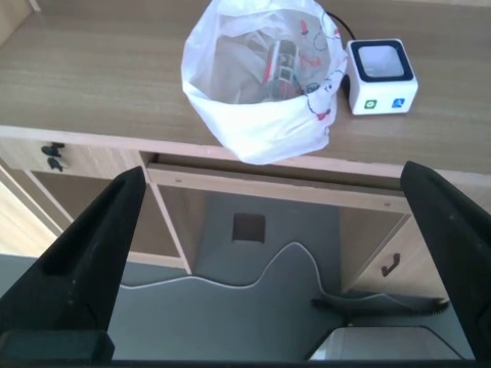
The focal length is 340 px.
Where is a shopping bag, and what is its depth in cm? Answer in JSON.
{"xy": [256, 82], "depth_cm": 54.6}
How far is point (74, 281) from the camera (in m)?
0.080
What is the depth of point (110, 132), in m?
0.494
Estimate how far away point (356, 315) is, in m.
0.987
